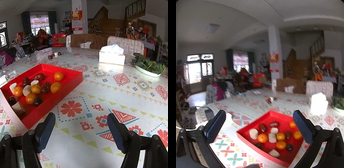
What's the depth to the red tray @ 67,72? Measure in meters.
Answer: 0.33 m.
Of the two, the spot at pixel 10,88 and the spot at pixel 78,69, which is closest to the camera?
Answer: The spot at pixel 10,88.
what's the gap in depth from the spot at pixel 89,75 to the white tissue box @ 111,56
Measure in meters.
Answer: 0.08 m.
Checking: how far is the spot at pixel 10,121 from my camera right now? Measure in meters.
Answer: 0.17 m.
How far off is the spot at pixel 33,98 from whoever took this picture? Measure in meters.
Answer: 0.21 m.
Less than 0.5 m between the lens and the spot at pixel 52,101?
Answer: Yep.
